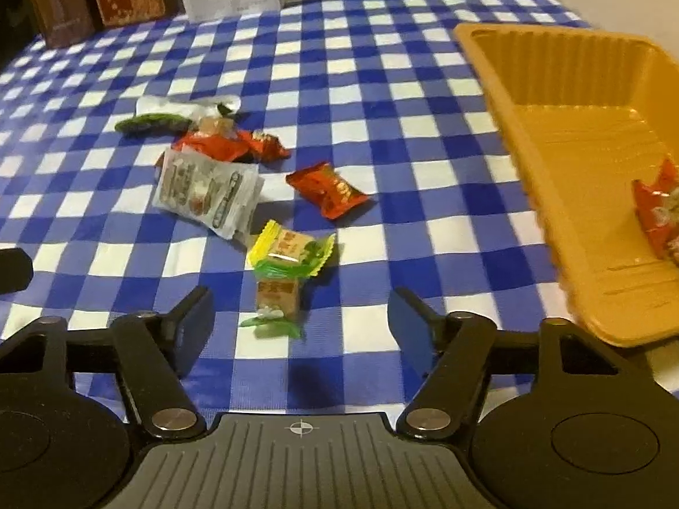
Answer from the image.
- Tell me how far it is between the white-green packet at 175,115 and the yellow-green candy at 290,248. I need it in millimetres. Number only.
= 175
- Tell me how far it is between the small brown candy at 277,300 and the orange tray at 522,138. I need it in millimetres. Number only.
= 153
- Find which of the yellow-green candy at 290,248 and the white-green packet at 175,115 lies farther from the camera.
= white-green packet
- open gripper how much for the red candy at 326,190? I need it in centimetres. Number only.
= 2.5
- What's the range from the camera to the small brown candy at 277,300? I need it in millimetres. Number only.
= 216
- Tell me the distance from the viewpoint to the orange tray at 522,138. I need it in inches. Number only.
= 8.0
